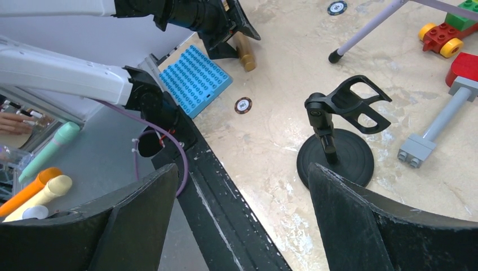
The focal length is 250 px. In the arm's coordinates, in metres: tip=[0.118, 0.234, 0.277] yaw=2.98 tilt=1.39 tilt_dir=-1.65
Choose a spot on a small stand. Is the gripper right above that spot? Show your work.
Small stand: pixel (350, 163)
Spot straight below the gripper: (317, 244)
Offset right in the image ≈ 0.070 m
Offset up in the image ≈ 0.105 m
Image right, in the arm's axes = (cos(yaw), sin(yaw)) = (cos(2.98), sin(2.98)) = (-0.987, 0.161)
Image up, in the arm's axes = (-sin(yaw), cos(yaw)) = (-0.161, -0.987)
Move = offset right * image right + offset up * image up = 0.070 * (-0.987, 0.161) + 0.105 * (-0.161, -0.987) = (-0.086, -0.092) m
Goal = tip + move = (0.118, 0.234) + (-0.086, -0.092) = (0.032, 0.142) m
Distance to move = sqrt((-0.086)^2 + (-0.092)^2) = 0.126 m
Lined up (within 0.02 m)? 0.126 >= 0.02, so no
